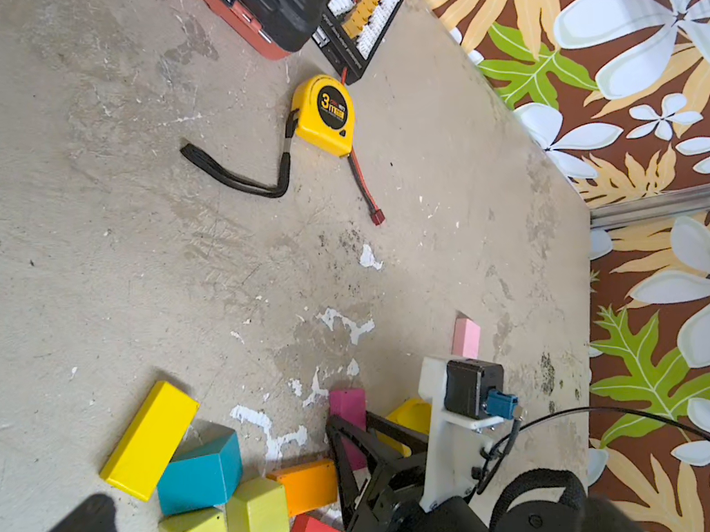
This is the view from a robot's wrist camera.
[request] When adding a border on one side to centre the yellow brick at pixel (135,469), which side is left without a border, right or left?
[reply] right
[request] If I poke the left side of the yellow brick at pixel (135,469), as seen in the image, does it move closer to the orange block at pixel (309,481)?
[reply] yes
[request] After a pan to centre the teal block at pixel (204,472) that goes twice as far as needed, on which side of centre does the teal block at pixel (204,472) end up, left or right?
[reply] right
